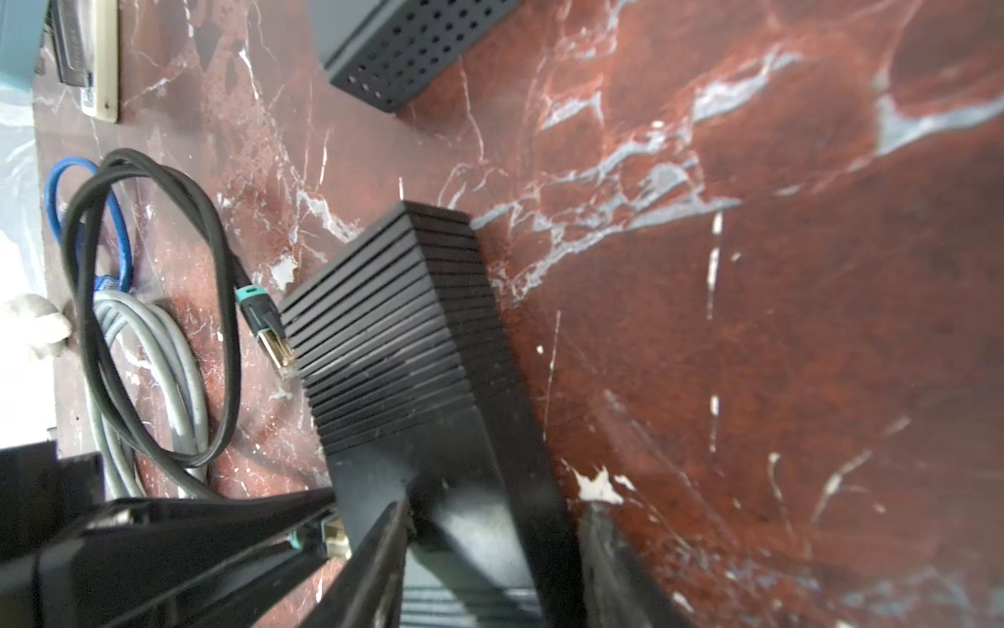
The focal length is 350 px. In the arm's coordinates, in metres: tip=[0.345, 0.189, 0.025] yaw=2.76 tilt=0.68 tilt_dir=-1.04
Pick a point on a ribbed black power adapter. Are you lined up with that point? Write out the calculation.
Ribbed black power adapter: at (413, 382)
Where the gripper would land if lowered vertically: (485, 519)
Gap right in the picture ≈ -0.015 m
Gap up in the picture ≈ 0.035 m
Picture right, in the arm's axes = (cos(yaw), sin(yaw)) = (cos(2.76), sin(2.76)) = (-0.928, 0.372)
Picture up, in the arm's axes = (-sin(yaw), cos(yaw)) = (-0.372, -0.928)
Move = gap right · picture right + gap up · picture up = -0.015 · (-0.928, 0.372) + 0.035 · (-0.372, -0.928) = (0.001, -0.038) m
Goal = tip + move = (0.345, 0.189) + (0.001, -0.038) = (0.346, 0.151) m
Distance to move = √(0.001² + (-0.038)²) = 0.038 m
Lined up (within 0.02 m)? 0.038 ≥ 0.02, so no
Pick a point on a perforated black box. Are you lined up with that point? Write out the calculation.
Perforated black box: at (385, 44)
Where the gripper would land if lowered vertically: (485, 519)
Gap right in the picture ≈ -0.031 m
Gap up in the picture ≈ 0.119 m
Picture right, in the arm's axes = (cos(yaw), sin(yaw)) = (cos(2.76), sin(2.76)) = (-0.928, 0.372)
Picture up, in the arm's axes = (-sin(yaw), cos(yaw)) = (-0.372, -0.928)
Move = gap right · picture right + gap up · picture up = -0.031 · (-0.928, 0.372) + 0.119 · (-0.372, -0.928) = (-0.015, -0.122) m
Goal = tip + move = (0.345, 0.189) + (-0.015, -0.122) = (0.330, 0.067) m
Distance to move = √((-0.015)² + (-0.122)²) = 0.123 m
Lined up (within 0.02 m)? 0.123 ≥ 0.02, so no
